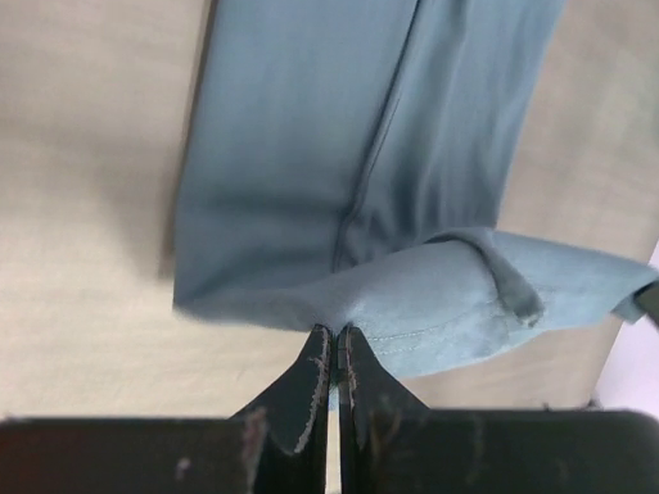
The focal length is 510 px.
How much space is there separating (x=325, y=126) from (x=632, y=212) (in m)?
0.447

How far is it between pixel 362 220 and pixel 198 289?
4.06 inches

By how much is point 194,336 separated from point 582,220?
391mm

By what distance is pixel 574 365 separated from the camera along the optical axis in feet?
1.982

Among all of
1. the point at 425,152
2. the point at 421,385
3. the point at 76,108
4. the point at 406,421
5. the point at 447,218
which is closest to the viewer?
the point at 406,421

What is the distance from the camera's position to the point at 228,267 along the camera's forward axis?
244mm

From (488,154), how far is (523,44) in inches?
2.94

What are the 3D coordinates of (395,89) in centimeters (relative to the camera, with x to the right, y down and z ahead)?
(3.6, -8.7, 28.0)

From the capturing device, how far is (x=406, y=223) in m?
0.314

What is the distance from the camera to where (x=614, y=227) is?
53.3 centimetres

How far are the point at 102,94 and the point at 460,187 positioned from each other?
231 millimetres

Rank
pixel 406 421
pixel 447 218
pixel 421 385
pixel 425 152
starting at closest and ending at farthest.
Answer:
1. pixel 406 421
2. pixel 425 152
3. pixel 447 218
4. pixel 421 385

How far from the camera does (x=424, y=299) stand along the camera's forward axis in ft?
0.561

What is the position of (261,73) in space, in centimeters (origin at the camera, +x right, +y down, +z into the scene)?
(-3.0, -7.8, 23.1)

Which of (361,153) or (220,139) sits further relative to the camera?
(361,153)

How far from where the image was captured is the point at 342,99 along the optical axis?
263mm

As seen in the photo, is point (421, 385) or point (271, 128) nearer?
point (271, 128)

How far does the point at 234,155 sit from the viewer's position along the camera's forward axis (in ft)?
0.770

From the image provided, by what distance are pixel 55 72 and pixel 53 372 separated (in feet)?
0.402

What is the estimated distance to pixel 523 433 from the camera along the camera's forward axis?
3.2 cm

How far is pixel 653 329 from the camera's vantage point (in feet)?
2.182

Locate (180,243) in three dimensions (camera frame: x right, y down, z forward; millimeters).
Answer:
(-67, -2, 229)

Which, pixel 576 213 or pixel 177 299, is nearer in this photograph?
pixel 177 299
